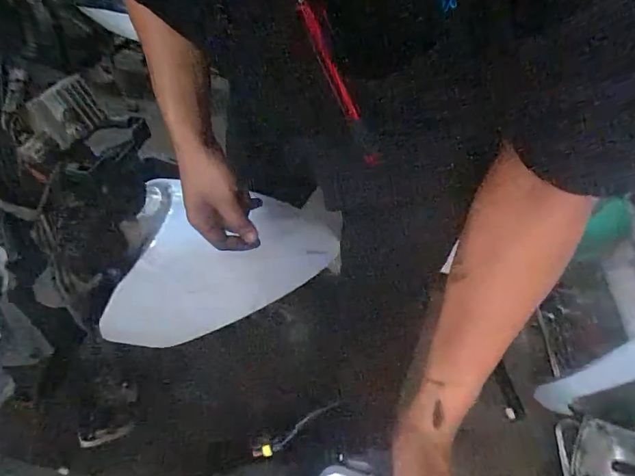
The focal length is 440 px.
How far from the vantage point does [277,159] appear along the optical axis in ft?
1.647

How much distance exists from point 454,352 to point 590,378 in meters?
0.845

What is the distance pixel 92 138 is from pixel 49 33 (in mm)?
114

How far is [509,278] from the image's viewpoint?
0.350 metres

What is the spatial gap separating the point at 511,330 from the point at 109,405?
57.8 cm

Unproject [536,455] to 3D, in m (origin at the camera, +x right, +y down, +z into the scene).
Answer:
(0.486, 0.482, 0.967)

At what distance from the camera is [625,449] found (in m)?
0.912

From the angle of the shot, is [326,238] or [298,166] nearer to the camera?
[298,166]

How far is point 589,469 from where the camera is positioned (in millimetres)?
912

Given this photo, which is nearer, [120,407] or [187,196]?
[187,196]

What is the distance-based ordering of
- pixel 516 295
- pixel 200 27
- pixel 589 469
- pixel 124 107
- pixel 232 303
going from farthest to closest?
pixel 589 469 > pixel 232 303 > pixel 124 107 > pixel 200 27 > pixel 516 295

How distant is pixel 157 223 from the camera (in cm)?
55.6

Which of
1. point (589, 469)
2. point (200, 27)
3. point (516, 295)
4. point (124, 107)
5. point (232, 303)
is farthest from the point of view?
point (589, 469)

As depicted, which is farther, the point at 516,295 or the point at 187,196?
the point at 187,196

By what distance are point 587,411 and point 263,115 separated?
0.993m

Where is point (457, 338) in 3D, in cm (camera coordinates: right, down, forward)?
(12.0, 8.6, 37.3)

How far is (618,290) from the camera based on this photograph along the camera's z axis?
1.184 metres

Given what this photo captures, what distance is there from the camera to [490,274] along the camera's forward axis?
35.7cm

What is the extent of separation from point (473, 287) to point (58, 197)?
0.405 m

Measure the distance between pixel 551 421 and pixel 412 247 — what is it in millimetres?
707

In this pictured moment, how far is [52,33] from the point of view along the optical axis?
45.0 cm

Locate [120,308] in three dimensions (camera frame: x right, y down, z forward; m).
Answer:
(-0.242, 0.086, 0.535)

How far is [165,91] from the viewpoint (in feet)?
1.454
